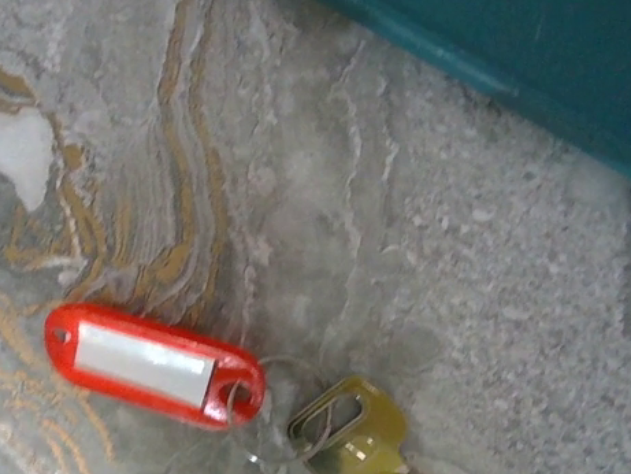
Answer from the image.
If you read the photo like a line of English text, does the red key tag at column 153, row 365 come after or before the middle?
Before.
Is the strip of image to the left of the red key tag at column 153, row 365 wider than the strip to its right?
No.
